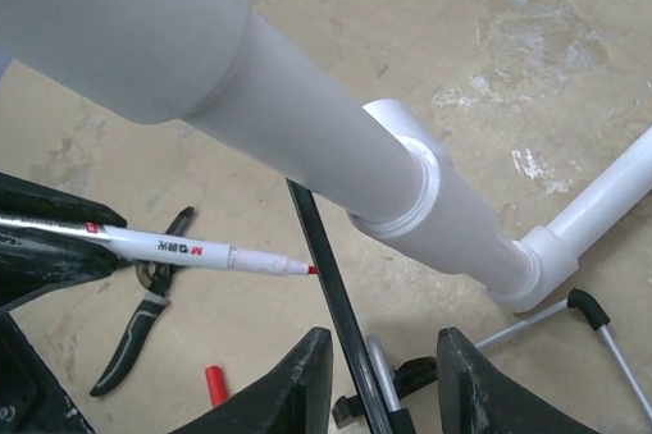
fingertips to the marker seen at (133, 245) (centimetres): 10
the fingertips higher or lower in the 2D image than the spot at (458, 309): lower
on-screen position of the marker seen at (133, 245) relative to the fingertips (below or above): above
